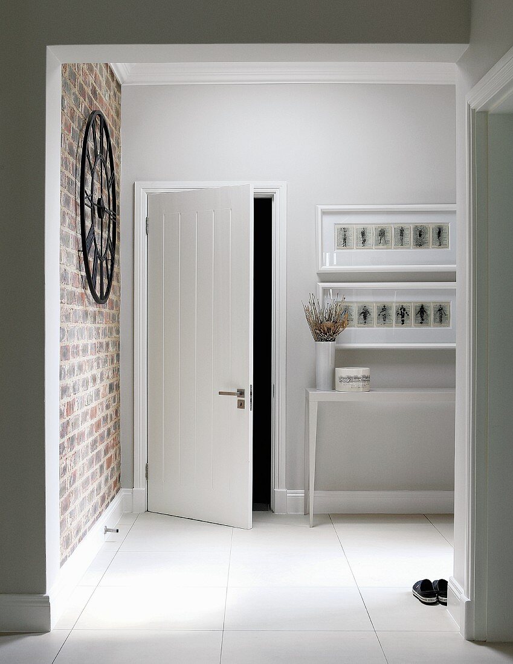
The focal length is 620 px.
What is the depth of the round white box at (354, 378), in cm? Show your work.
Edges: (334, 379), (370, 379)
Real span ~ 22.4 cm
Apparent span = 370 - 334 = 36 px
Distance from the camera = focal length * real span / apparent span = 620 * 22.4 / 36 = 385.8 cm
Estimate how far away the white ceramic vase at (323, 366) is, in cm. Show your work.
Edges: (325, 341), (325, 390)
Real span ~ 31.5 cm
Apparent span = 390 - 341 = 49 px
Distance from the camera = focal length * real span / apparent span = 620 * 31.5 / 49 = 398.6 cm
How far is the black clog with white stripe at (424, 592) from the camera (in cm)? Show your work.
Edges: (425, 579), (425, 605)
Real span ~ 11.6 cm
Apparent span = 605 - 579 = 26 px
Distance from the camera = focal length * real span / apparent span = 620 * 11.6 / 26 = 276.6 cm
